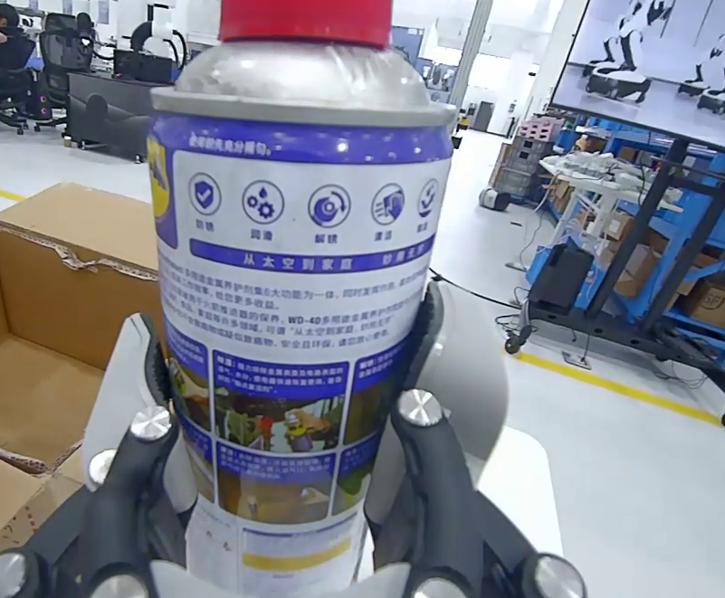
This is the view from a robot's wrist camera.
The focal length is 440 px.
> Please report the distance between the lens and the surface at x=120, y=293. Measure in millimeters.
approximately 422 millimeters
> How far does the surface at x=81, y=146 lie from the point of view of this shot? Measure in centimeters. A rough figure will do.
approximately 367 centimeters
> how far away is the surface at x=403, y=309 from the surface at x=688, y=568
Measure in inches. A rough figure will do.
approximately 65 inches
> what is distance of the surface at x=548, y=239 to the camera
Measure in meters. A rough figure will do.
approximately 4.05 meters
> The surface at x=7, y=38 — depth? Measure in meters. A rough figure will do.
approximately 3.13 meters
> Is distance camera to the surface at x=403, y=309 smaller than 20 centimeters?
yep
